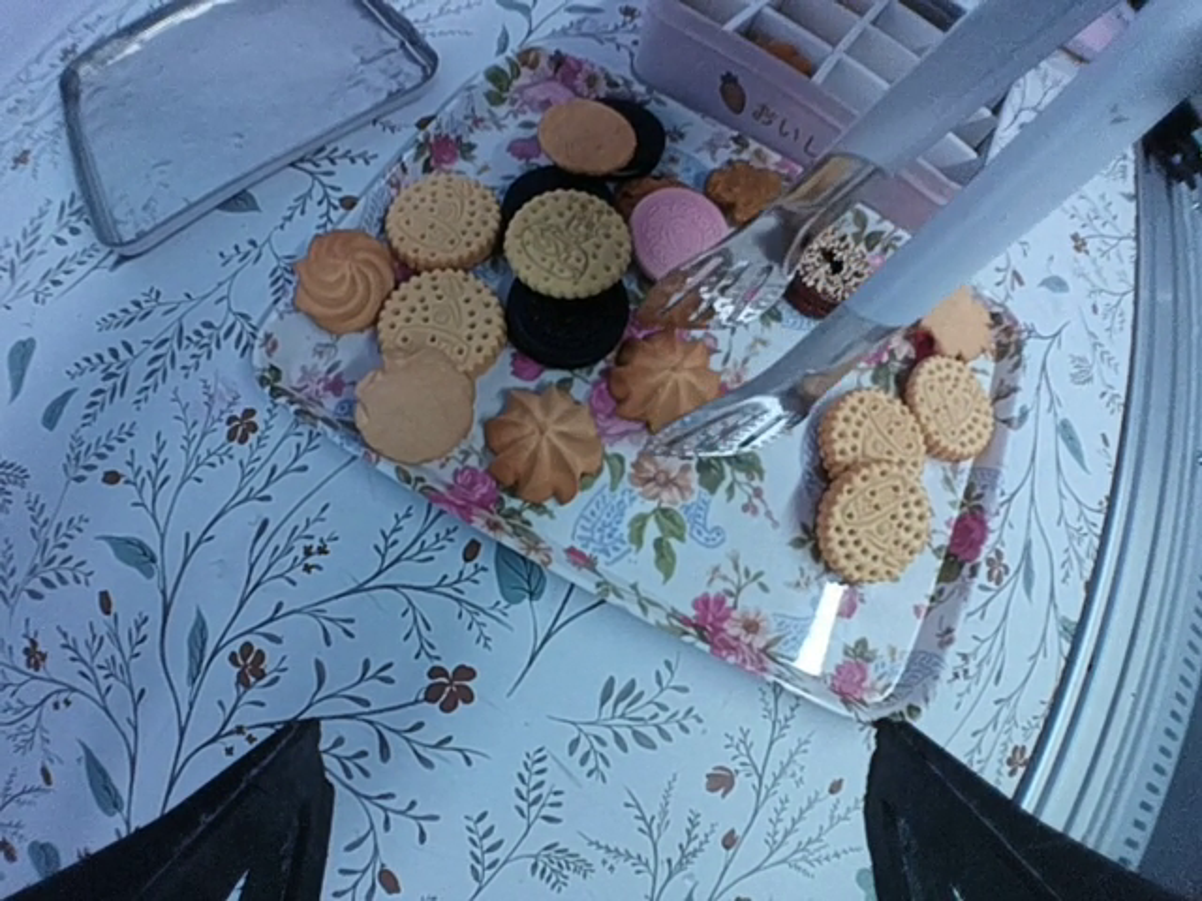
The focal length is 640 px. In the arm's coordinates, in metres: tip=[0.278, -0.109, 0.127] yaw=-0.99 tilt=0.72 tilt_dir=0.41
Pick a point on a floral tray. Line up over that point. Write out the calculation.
Floral tray: pixel (699, 545)
Where the gripper would land: (548, 683)
Error right in the picture ≈ 0.055 m
Error up in the picture ≈ 0.050 m
Picture right, in the arm's axes = (cos(yaw), sin(yaw)) = (cos(-0.99), sin(-0.99)) = (0.549, -0.836)
Picture up, in the arm's axes = (-sin(yaw), cos(yaw)) = (0.836, 0.549)
Move = error right × picture right + error up × picture up = 0.055 × (0.549, -0.836) + 0.050 × (0.836, 0.549) = (0.072, -0.019) m
Target = tip + move = (0.278, -0.109) + (0.072, -0.019) = (0.350, -0.128) m
Distance to move = √(0.072² + (-0.019)²) = 0.074 m
Lined up before the move (within 0.02 m)? 0.074 ≥ 0.02, so no
